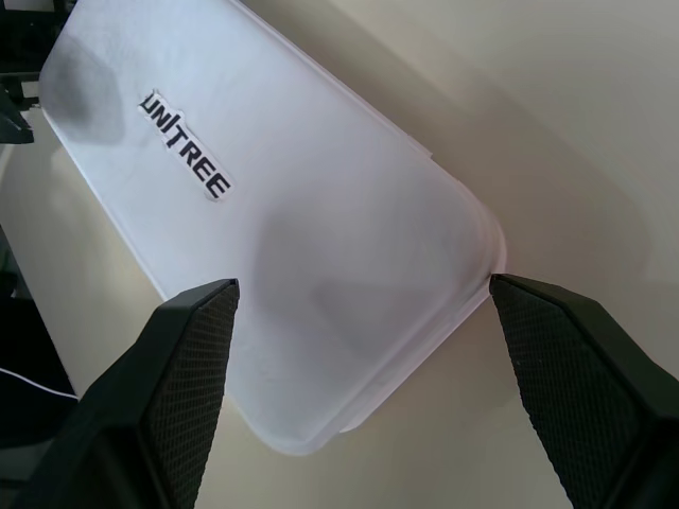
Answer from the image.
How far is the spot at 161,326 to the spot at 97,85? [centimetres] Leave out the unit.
13.0
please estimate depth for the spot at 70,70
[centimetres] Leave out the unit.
16.5
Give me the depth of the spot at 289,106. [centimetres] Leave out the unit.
11.3
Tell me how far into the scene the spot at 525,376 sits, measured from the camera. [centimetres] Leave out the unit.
8.5
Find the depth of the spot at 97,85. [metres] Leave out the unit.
0.156
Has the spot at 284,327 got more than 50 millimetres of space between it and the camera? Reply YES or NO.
YES.
